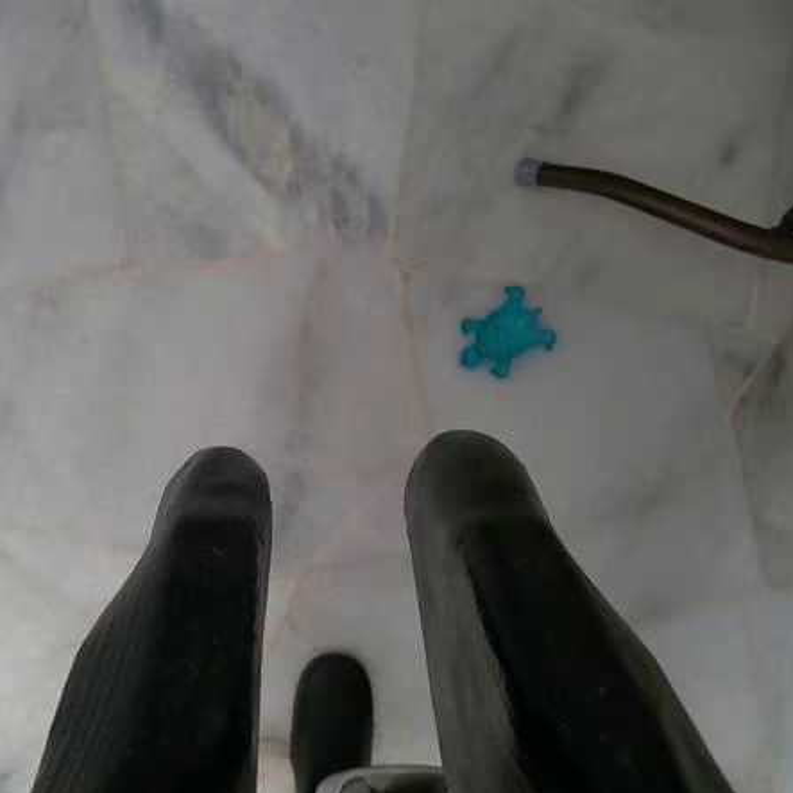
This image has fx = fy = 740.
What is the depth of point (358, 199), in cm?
70.9
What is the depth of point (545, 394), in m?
0.693
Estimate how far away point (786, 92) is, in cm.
82.3
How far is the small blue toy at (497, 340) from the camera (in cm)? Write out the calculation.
Real span ~ 9.1 cm
Edges: (465, 365), (541, 309)
Span in the image = sqrt((541 - 465)**2 + (365 - 309)**2) = 94 px
Depth = focal length * real span / span in the image = 740 * 9.1 / 94 = 71.6 cm
